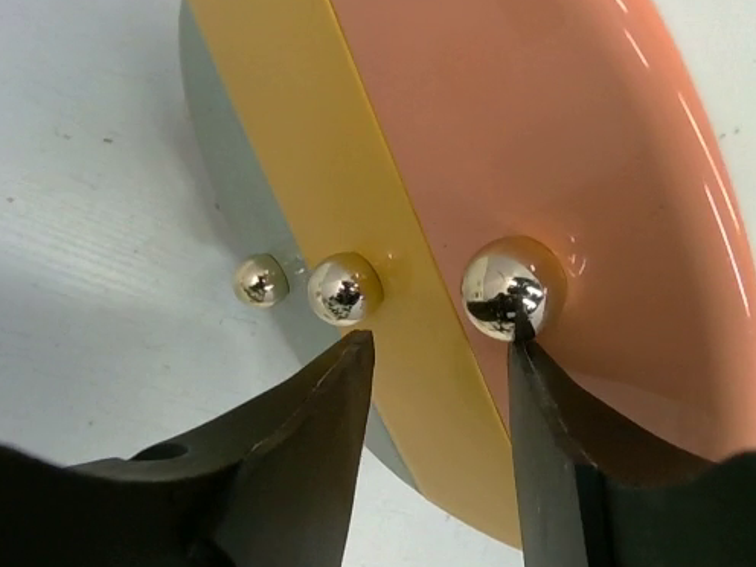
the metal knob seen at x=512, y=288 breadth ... 2 cm
